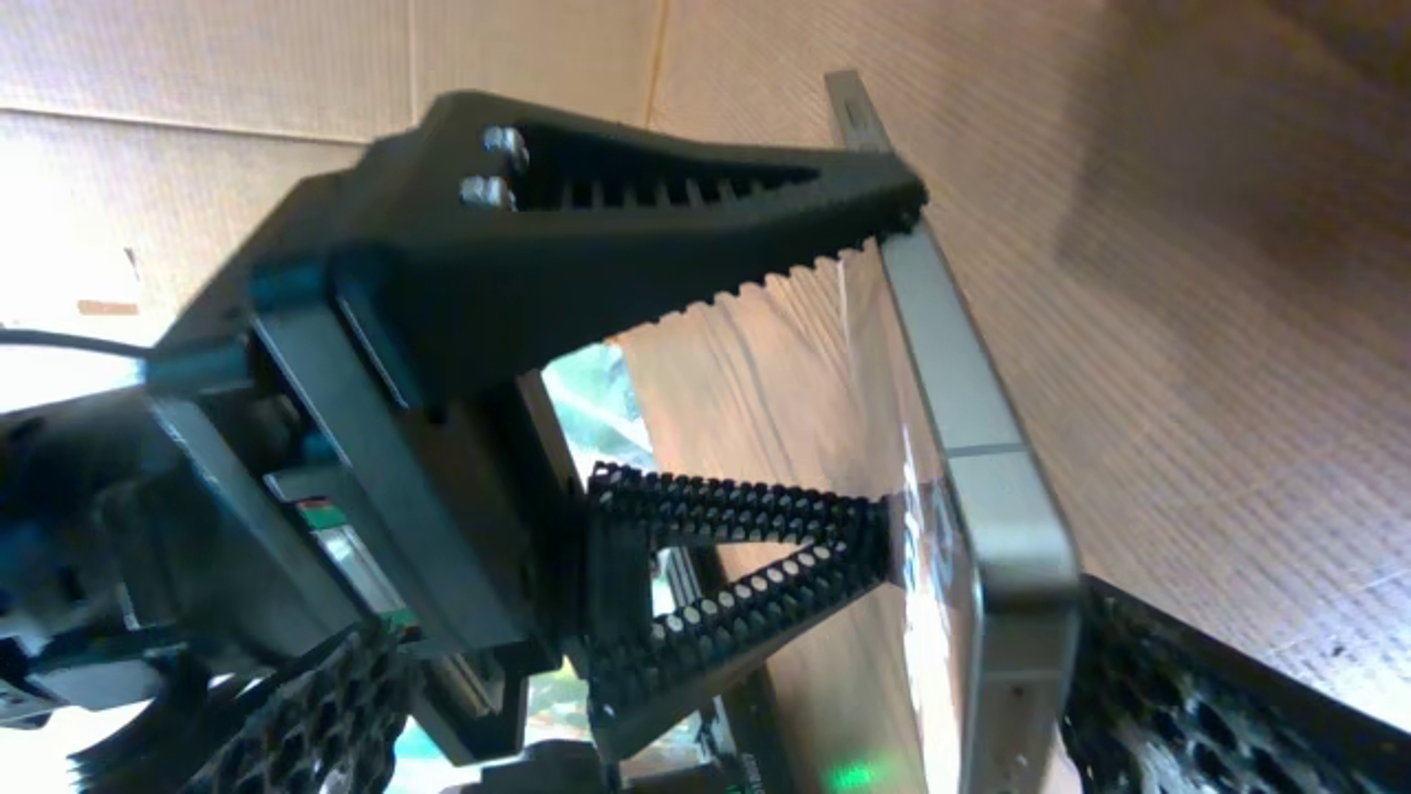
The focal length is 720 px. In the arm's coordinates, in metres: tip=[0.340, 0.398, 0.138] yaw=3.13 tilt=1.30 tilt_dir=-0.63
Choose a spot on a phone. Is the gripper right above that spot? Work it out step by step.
Phone: pixel (986, 574)
Going straight down, the gripper lands at: (1387, 612)
Error right in the image ≈ 0.047 m (as if seen from straight overhead; perspective puts the point's pixel left of the landing spot)
Error up in the image ≈ 0.015 m
Image right, in the arm's axes = (cos(yaw), sin(yaw)) = (cos(3.13), sin(3.13)) = (-1.000, 0.012)
Image up, in the arm's axes = (-sin(yaw), cos(yaw)) = (-0.012, -1.000)
Move = error right · image right + error up · image up = 0.047 · (-1.000, 0.012) + 0.015 · (-0.012, -1.000) = (-0.047, -0.014) m
New position = tip + move = (0.340, 0.398) + (-0.047, -0.014) = (0.293, 0.384) m
Distance to move = √((-0.047)² + (-0.014)²) = 0.049 m
Lined up (within 0.02 m)? 0.049 ≥ 0.02, so no
